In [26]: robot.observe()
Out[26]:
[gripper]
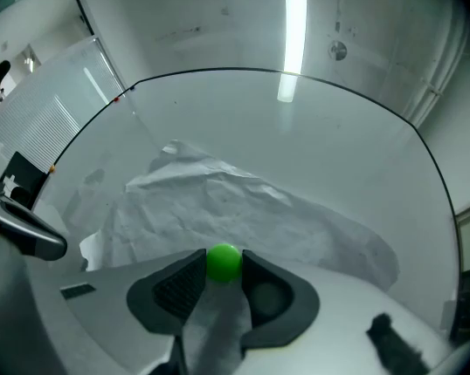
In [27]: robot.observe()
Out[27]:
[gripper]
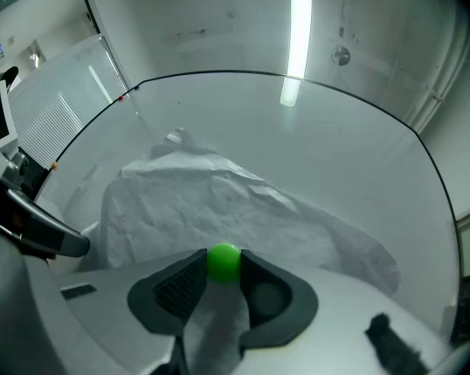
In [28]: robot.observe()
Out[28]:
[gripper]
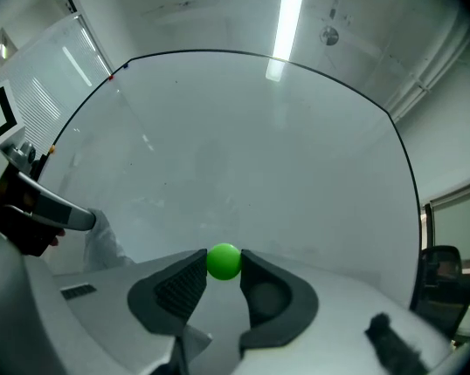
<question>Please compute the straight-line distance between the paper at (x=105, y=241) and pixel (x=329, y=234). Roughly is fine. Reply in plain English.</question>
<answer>Straight-line distance, the paper at (x=105, y=241) to pixel (x=329, y=234): 0.33 m.</answer>
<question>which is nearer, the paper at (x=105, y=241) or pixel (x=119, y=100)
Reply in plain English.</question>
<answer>Between the paper at (x=105, y=241) and pixel (x=119, y=100), the one closer to the camera is the paper at (x=105, y=241).</answer>
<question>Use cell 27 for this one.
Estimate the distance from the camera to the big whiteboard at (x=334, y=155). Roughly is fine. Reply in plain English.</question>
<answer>The camera's distance to the big whiteboard at (x=334, y=155) comes out to 0.16 m.</answer>
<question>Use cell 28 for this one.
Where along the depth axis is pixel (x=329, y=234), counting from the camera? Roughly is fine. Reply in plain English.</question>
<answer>Pixel (x=329, y=234) has a depth from the camera of 0.17 m.</answer>
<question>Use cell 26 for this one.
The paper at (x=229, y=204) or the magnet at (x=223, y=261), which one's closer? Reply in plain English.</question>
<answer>The nearer to the camera, of the magnet at (x=223, y=261) and the paper at (x=229, y=204), is the magnet.</answer>
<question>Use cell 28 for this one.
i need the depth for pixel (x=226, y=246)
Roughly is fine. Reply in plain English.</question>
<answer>In camera coordinates, pixel (x=226, y=246) has a depth of 0.11 m.</answer>
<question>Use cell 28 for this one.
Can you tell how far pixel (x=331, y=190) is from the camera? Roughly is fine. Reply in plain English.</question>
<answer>Pixel (x=331, y=190) appears at a camera distance of 0.19 m.</answer>
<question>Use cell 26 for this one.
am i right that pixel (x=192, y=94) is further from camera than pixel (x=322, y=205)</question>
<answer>yes</answer>
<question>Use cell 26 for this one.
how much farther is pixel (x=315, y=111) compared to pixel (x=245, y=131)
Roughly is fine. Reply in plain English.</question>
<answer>With pixel (x=245, y=131) set to zero depth, pixel (x=315, y=111) sits at 0.03 m.</answer>
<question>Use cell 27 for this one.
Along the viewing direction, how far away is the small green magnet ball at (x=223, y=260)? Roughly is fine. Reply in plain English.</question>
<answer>The range from the camera to the small green magnet ball at (x=223, y=260) is 0.10 m.</answer>
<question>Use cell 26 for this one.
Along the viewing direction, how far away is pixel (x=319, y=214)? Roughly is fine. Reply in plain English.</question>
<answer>Looking through the camera, pixel (x=319, y=214) is about 0.12 m away.</answer>
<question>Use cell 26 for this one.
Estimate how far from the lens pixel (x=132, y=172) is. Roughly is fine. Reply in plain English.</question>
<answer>The camera depth at pixel (x=132, y=172) is 0.15 m.</answer>
